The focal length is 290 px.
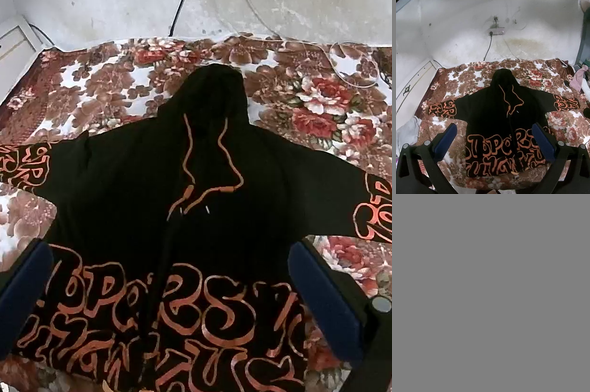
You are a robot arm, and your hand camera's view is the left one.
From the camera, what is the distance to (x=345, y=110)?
786 mm

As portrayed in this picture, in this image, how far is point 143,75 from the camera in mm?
989

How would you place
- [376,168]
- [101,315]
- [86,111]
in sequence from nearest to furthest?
[101,315] < [376,168] < [86,111]

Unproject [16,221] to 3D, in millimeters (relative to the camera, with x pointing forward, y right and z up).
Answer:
(681, -479, -81)

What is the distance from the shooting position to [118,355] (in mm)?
458

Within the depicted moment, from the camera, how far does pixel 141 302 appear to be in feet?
1.72

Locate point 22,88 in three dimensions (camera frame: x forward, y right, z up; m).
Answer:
(1.072, -0.774, 0.466)

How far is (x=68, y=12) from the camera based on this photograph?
41.16 inches

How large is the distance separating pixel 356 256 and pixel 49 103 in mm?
1123

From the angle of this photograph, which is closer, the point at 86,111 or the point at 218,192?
the point at 218,192

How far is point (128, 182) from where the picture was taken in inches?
28.04

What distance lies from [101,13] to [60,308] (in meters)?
1.14

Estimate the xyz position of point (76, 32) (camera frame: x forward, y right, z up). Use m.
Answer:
(1.128, -0.557, 0.762)

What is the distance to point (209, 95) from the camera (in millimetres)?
855

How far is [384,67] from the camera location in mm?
800

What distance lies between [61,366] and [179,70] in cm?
96.4

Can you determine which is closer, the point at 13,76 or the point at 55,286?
the point at 55,286

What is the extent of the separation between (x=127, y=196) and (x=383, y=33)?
1.03 metres

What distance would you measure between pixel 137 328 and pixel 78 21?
1.26m

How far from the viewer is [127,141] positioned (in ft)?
2.60

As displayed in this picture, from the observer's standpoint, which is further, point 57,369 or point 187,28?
point 187,28

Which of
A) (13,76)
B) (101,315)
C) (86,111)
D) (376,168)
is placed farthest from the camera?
(13,76)

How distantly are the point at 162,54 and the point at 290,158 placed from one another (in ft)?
2.16
